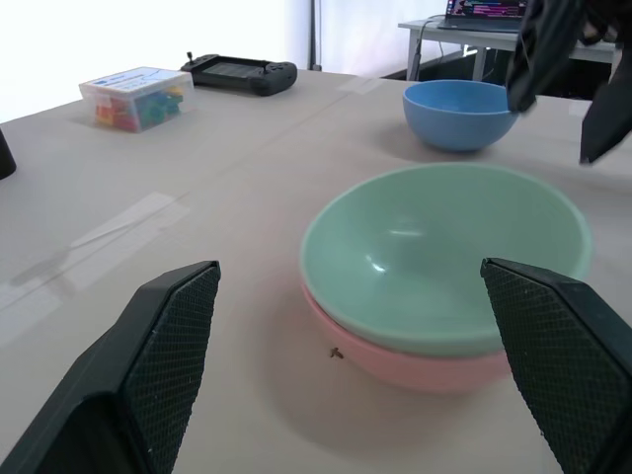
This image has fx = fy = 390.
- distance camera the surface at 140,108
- roughly 55.5 cm
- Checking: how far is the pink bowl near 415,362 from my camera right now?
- roughly 16.0 cm
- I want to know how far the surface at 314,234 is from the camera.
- roughly 23.2 cm
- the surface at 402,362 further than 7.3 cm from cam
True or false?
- true
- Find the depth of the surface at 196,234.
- roughly 33.7 cm
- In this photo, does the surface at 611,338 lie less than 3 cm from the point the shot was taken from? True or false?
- false
